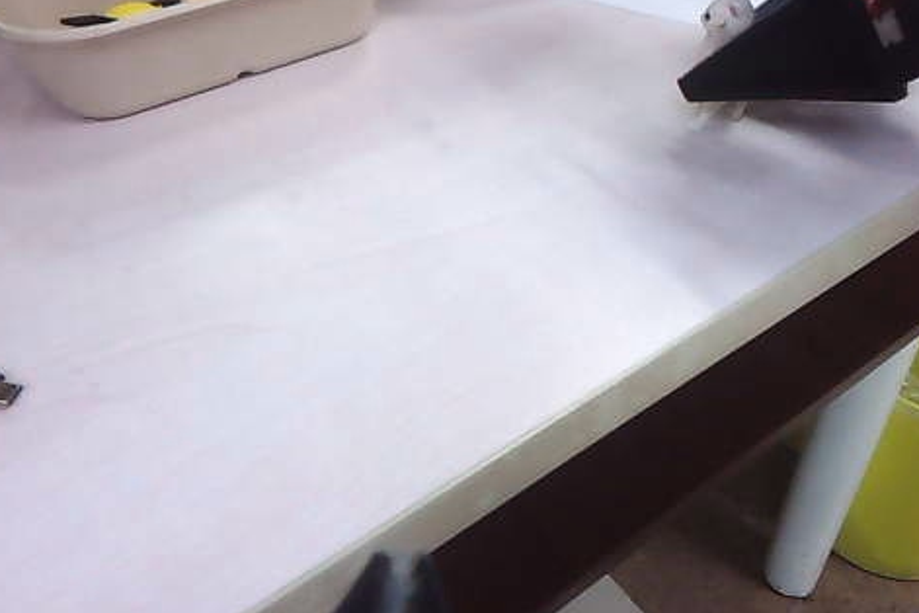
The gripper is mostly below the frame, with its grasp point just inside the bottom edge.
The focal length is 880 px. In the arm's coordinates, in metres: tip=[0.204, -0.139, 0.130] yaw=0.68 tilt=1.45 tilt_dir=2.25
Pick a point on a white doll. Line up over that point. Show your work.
White doll: pixel (726, 10)
Going straight down, the gripper lands: below the picture
Offset right in the picture ≈ 0.097 m
Offset up in the picture ≈ 0.275 m
Picture right, in the arm's axes = (cos(yaw), sin(yaw)) = (cos(0.68), sin(0.68)) = (0.778, 0.629)
Picture up, in the arm's axes = (-sin(yaw), cos(yaw)) = (-0.629, 0.778)
Move = offset right · picture right + offset up · picture up = 0.097 · (0.778, 0.629) + 0.275 · (-0.629, 0.778) = (-0.098, 0.275) m
Target = tip + move = (0.204, -0.139) + (-0.098, 0.275) = (0.106, 0.136) m
Distance to move = √((-0.098)² + 0.275²) = 0.292 m
Lined up before moving (within 0.02 m)? 0.292 ≥ 0.02, so no
